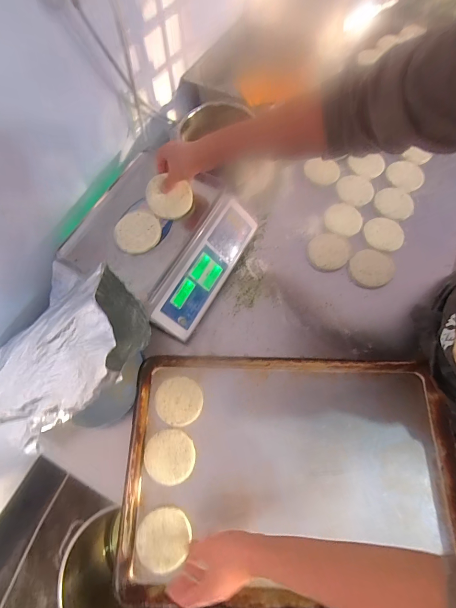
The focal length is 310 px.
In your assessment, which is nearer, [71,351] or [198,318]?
[71,351]

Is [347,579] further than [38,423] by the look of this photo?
No

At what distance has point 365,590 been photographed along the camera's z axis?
359 mm

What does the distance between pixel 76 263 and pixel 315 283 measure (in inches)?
20.44

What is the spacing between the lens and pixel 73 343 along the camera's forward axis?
0.527m

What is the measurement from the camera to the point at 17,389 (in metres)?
0.556

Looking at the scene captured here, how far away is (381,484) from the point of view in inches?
23.41

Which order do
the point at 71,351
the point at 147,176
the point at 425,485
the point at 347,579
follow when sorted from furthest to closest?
the point at 147,176 > the point at 425,485 > the point at 71,351 > the point at 347,579

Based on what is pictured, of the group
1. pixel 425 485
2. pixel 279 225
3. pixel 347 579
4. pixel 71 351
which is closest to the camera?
pixel 347 579

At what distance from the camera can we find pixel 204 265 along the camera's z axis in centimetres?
67.9

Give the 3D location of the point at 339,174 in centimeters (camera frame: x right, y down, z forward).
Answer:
(29.5, -34.2, 82.3)

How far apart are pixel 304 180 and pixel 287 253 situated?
0.206 meters

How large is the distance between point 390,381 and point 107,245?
2.136 ft

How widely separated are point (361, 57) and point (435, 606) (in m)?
1.447

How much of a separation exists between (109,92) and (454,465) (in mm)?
994

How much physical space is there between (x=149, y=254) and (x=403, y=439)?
630 mm

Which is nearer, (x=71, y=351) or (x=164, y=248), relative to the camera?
(x=71, y=351)

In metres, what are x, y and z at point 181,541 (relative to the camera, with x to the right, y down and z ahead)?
(-0.082, 0.421, 0.549)

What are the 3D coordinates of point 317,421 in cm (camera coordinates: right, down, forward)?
(18.4, 23.9, 63.4)

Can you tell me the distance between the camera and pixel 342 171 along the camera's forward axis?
2.698 ft

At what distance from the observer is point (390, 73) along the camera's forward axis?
0.369 metres

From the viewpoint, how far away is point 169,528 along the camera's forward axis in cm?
56.4

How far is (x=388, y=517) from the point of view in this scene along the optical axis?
1.887 feet
